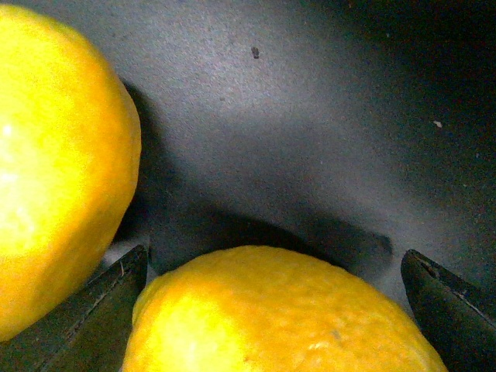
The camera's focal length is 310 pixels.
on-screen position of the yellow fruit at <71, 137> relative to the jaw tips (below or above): Above.
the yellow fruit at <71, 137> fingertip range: 67 mm.
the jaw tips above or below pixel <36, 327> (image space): Above.
